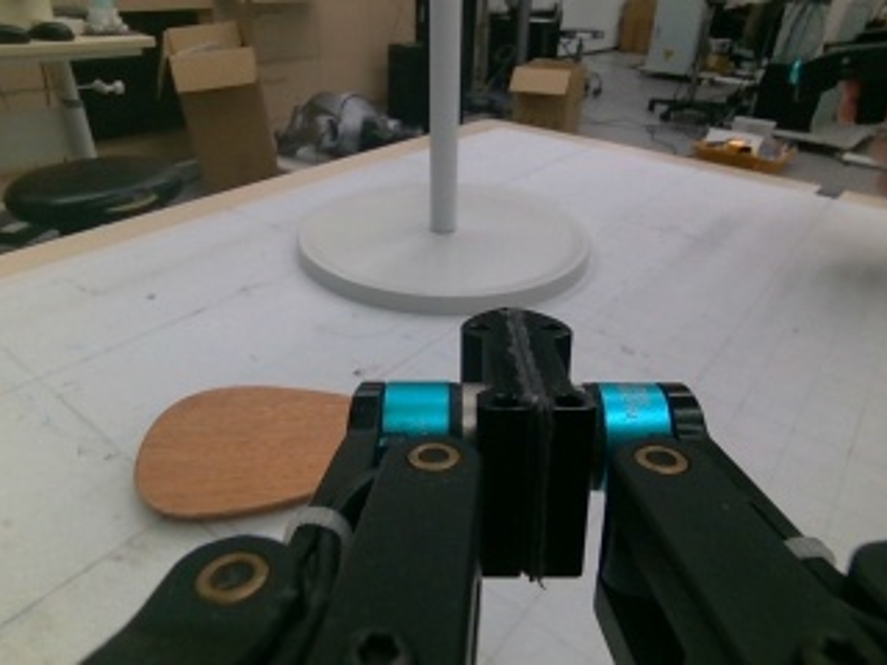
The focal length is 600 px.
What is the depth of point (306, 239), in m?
0.417
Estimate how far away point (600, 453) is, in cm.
7.6
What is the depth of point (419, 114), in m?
3.219
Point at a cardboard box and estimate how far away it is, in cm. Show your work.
Position in the image: (547, 81)
Edge pixels: (510, 88), (581, 98)
Span in pixels = √((581 - 510)² + (98 - 88)²) = 72 px
Physical span ≈ 36.4 cm
Depth = focal length · physical span / span in pixels = 600 · 36.4 / 72 = 303.3 cm
